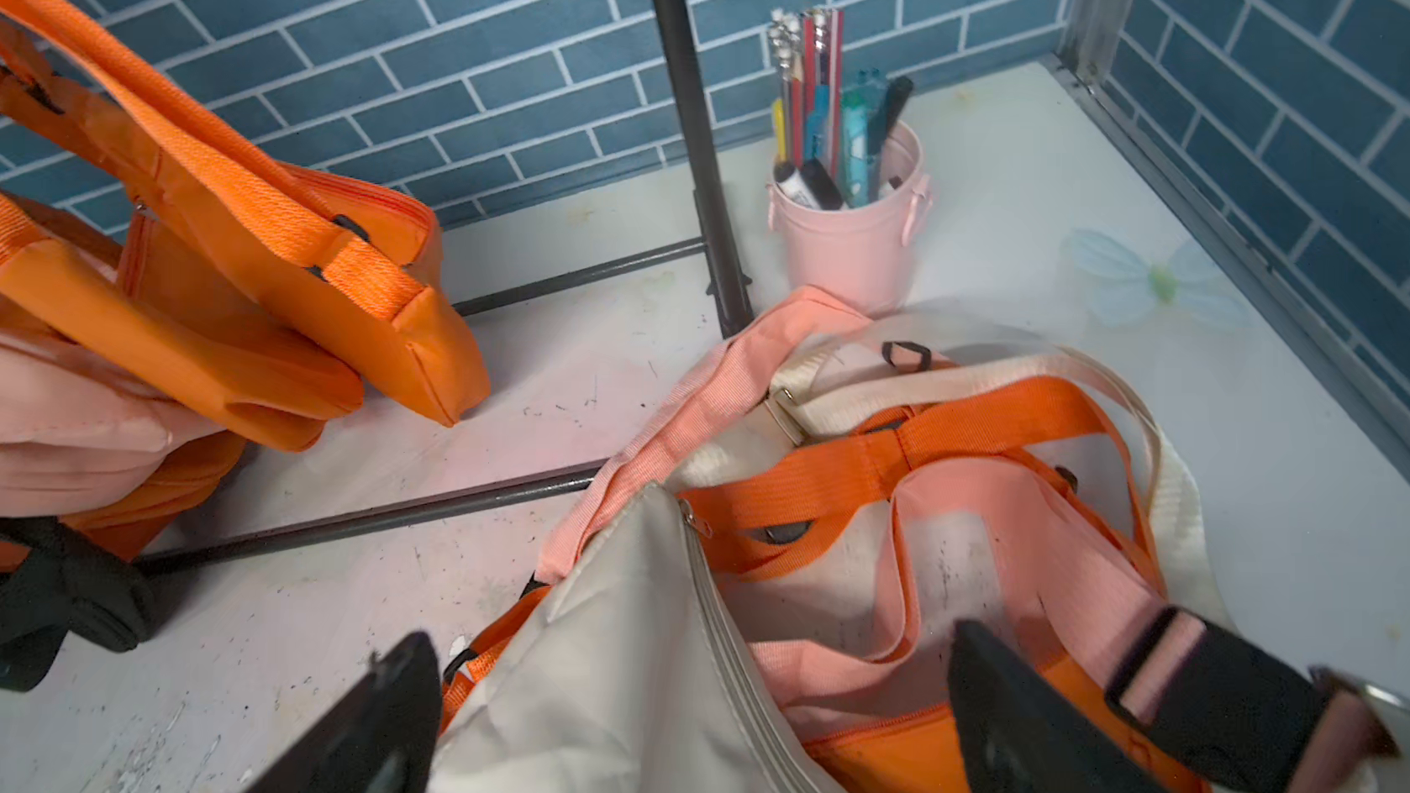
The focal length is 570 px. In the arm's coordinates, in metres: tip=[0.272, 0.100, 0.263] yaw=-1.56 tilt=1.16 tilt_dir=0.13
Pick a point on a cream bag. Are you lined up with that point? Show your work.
Cream bag: pixel (605, 675)
Spot straight below the gripper: (797, 744)
Error right in the picture ~ -0.063 m
Error up in the picture ~ 0.017 m
Picture right, in the arm's axes = (cos(yaw), sin(yaw)) = (cos(-1.56), sin(-1.56)) = (0.011, -1.000)
Picture up, in the arm's axes = (-sin(yaw), cos(yaw)) = (1.000, 0.011)
Move = error right * picture right + error up * picture up = -0.063 * (0.011, -1.000) + 0.017 * (1.000, 0.011) = (0.016, 0.063) m
Target = tip + move = (0.272, 0.100) + (0.016, 0.063) = (0.288, 0.163) m
Distance to move = sqrt(0.016**2 + 0.063**2) = 0.065 m
Lined up (within 0.02 m)? 0.065 >= 0.02, so no
